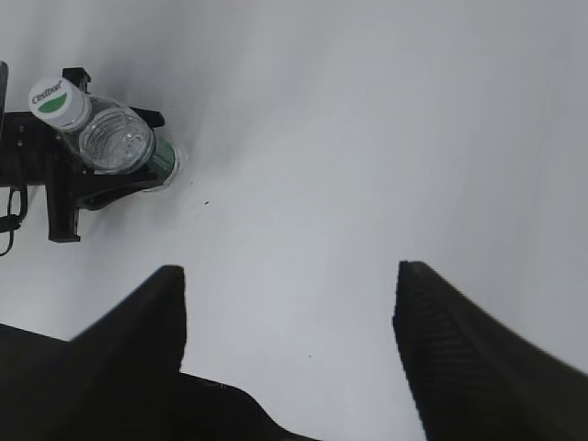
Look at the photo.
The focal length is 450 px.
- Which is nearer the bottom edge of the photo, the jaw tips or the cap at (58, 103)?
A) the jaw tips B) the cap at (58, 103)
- A
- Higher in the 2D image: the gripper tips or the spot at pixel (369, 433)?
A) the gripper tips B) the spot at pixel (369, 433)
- A
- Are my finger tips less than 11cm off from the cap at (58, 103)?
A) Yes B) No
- B
